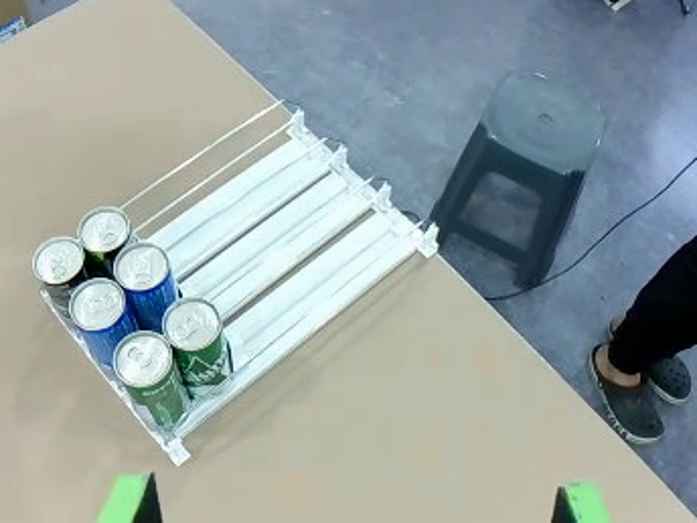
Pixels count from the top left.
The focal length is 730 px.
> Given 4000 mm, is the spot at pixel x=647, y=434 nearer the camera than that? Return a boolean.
true
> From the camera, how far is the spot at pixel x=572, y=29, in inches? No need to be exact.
That's 93 in.
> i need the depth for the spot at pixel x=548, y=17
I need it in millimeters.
I'd estimate 2380 mm.
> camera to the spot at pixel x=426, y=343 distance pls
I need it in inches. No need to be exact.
It's roughly 31 in from the lens.
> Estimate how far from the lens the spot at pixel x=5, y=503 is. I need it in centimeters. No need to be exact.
Roughly 66 cm.
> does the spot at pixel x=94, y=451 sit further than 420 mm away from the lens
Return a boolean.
true
